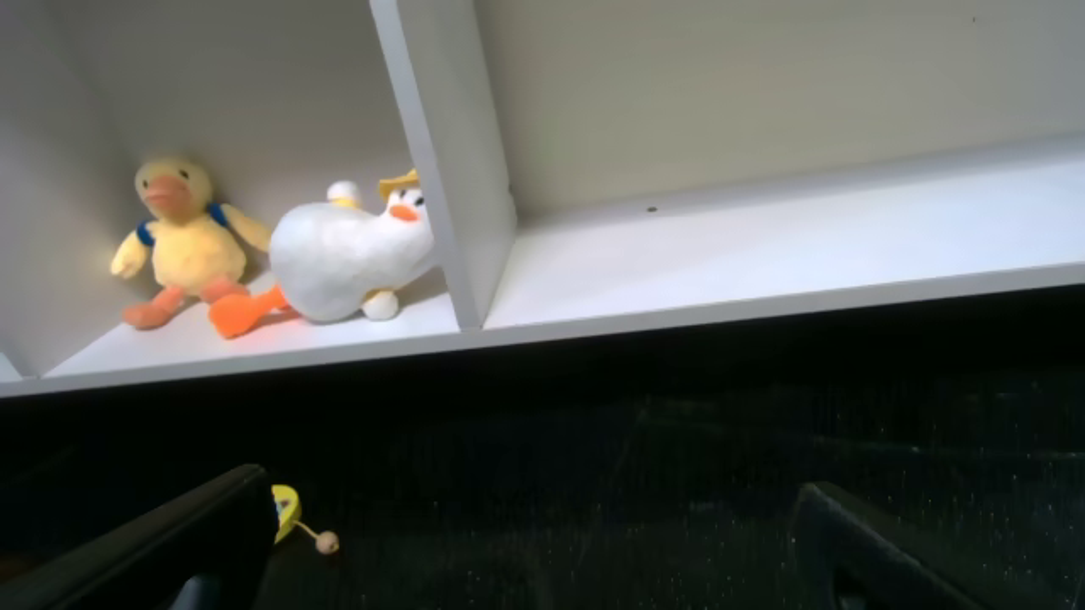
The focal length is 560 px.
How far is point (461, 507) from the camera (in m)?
0.324
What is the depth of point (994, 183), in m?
0.377
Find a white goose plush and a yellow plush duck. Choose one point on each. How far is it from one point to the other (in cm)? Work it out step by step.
White goose plush: pixel (348, 255), depth ≈ 33.6 cm
Yellow plush duck: pixel (197, 260), depth ≈ 42.3 cm
Difference in the image plane ≈ 14.7 cm
Depth difference = 42.3 − 33.6 = 8.7 cm
Total distance = √(difference in the image plane² + depth difference²) = √(14.7² + 8.7²) = 17.1 cm
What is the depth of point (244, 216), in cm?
46.9
